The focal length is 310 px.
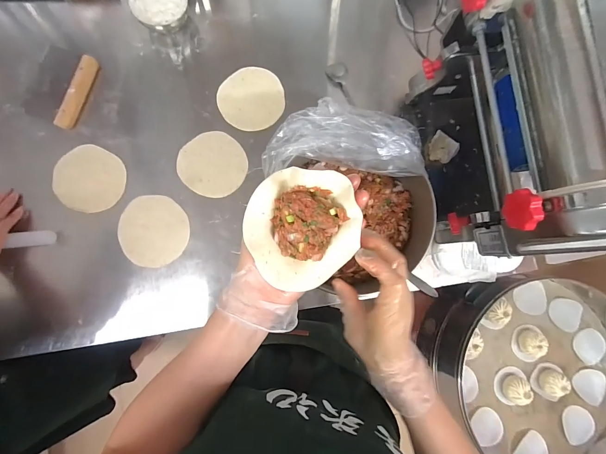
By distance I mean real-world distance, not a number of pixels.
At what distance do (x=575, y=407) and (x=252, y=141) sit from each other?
42.15 inches

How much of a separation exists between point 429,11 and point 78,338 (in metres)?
1.015

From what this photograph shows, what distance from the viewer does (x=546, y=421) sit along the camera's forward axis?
2.703ft

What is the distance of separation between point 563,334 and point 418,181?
0.700m

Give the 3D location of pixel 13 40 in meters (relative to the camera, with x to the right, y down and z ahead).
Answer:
(-0.718, -0.463, 0.771)

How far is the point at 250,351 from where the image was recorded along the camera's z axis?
1.024ft

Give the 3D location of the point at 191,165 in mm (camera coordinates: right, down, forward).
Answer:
(-221, -121, 616)

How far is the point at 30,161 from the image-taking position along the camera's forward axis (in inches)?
23.06

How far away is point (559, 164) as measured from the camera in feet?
1.175

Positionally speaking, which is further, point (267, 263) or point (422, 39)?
point (422, 39)

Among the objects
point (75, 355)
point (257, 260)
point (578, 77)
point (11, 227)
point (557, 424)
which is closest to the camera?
point (257, 260)

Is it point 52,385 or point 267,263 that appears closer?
point 267,263

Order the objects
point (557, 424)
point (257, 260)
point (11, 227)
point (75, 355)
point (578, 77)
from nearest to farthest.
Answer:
point (257, 260)
point (578, 77)
point (11, 227)
point (75, 355)
point (557, 424)

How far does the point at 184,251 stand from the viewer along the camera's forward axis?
1.985ft

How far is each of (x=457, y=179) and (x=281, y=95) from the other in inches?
16.41

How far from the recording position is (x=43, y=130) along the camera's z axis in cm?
59.3

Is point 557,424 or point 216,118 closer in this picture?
point 216,118

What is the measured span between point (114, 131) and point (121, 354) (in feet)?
2.058

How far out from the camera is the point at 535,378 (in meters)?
0.817

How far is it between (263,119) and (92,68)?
349mm

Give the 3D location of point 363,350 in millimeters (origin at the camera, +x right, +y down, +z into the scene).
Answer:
(60, 125, 312)

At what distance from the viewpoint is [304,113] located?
44.7cm

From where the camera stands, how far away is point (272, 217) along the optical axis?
12.28 inches
